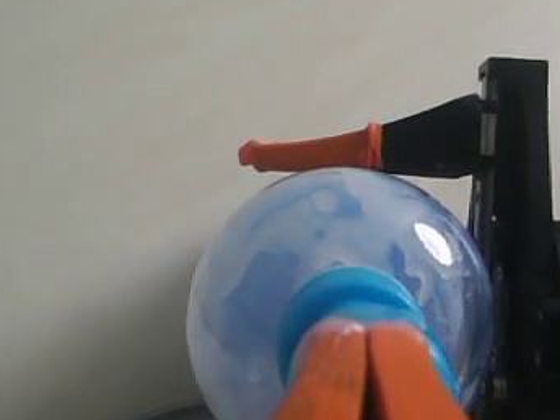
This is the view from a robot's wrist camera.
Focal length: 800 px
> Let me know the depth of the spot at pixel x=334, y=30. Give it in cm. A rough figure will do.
Approx. 44 cm
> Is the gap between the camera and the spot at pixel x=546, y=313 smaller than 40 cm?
Yes
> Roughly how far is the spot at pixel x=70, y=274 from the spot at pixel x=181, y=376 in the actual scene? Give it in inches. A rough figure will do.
Approx. 3 in
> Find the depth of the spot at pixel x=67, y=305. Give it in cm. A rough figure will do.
Approx. 38 cm
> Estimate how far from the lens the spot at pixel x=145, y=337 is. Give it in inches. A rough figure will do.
Approx. 15 in
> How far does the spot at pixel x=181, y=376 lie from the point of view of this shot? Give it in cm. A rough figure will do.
Approx. 38 cm
